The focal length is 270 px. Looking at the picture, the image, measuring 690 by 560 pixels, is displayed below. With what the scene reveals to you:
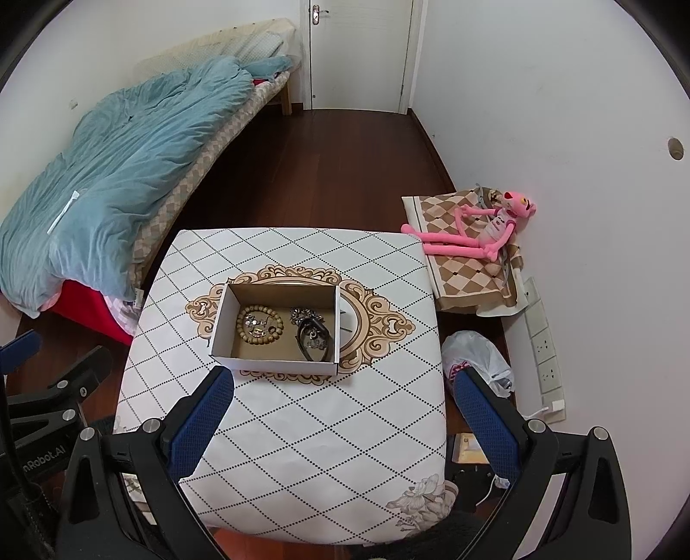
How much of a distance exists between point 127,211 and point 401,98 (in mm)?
2331

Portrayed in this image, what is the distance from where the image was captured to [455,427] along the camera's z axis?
2.386ft

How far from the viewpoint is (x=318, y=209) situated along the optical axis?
1.267m

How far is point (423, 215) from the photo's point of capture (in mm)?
904

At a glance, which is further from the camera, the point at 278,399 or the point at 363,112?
the point at 363,112

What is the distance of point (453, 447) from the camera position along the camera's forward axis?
65.0cm

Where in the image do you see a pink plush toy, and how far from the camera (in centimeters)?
(483, 233), 78.2 centimeters

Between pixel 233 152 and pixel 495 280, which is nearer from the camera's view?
pixel 495 280

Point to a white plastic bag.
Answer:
(474, 358)

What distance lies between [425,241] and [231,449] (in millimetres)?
793

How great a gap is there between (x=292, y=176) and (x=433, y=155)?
92.5 cm

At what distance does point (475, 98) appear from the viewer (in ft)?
2.851

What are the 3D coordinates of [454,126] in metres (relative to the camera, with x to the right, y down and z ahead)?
(0.614, -0.920, 1.164)

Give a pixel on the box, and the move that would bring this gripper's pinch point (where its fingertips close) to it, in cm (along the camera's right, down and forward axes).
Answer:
(275, 365), offset (-9.2, 6.1, 21.5)

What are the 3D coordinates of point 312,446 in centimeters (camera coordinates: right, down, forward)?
(-4.4, 22.1, 33.6)

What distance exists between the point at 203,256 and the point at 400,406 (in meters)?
0.477

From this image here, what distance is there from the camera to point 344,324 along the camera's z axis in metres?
0.440

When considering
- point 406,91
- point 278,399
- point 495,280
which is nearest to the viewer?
point 278,399

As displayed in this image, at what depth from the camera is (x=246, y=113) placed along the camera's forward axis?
3.354ft

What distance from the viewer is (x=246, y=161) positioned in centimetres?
150.5
